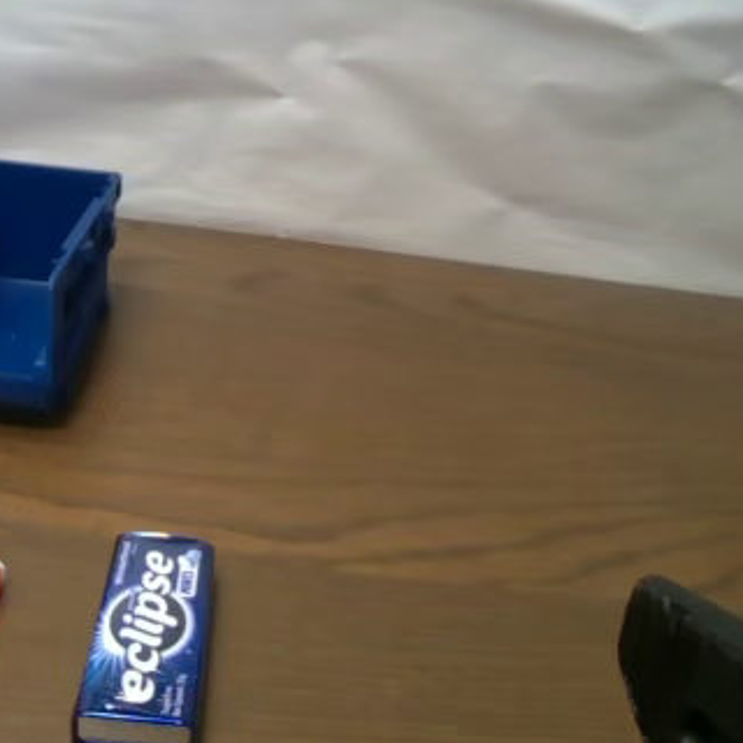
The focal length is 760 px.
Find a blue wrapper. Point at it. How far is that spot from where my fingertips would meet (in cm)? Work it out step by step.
Where the fingertips would meet: pixel (269, 577), depth ≈ 9.9 cm
Blue wrapper: pixel (149, 639), depth ≈ 25.3 cm
Ahead = object depth - fingertip depth = 25.3 - 9.9 = 15.4 cm
Right of the fingertips ≈ -3.9 cm
Down from the fingertips ≈ 6.8 cm
Total distance = sqrt(ahead^2 + right^2 + down^2) = sqrt(15.4^2 + (-3.9)^2 + 6.8^2) = 17.3 cm
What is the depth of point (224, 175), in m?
0.583
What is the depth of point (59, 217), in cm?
47.3
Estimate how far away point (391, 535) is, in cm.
34.6
